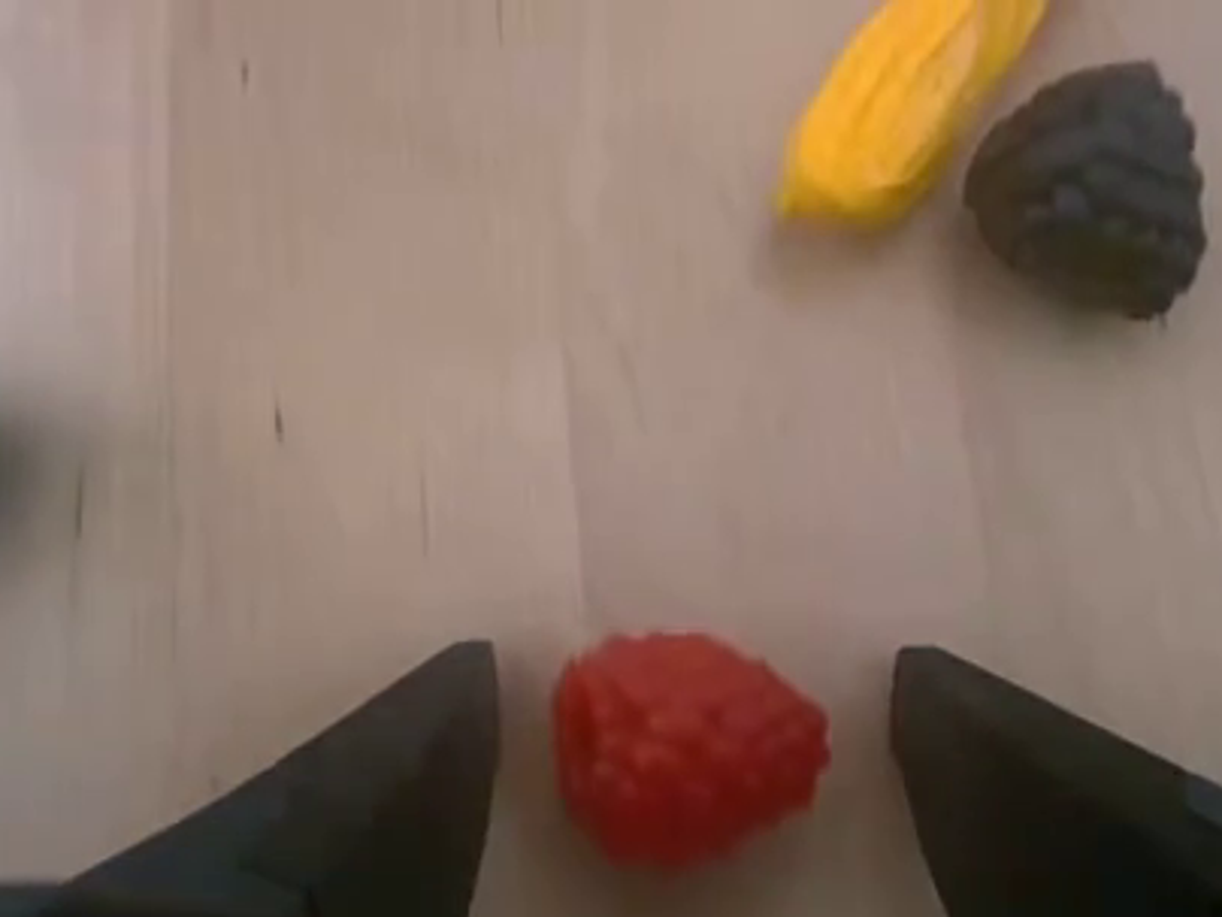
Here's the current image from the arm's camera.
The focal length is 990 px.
Let's figure out how wide the red raspberry at column 691, row 739 is.
2.7 centimeters.
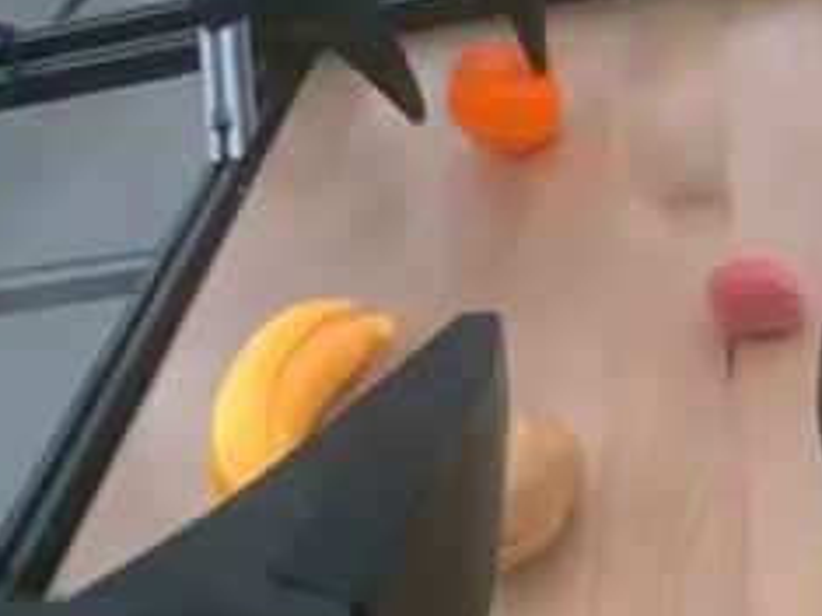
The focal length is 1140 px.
Let's figure out how wide the orange at column 498, row 92 is.
4.9 centimeters.
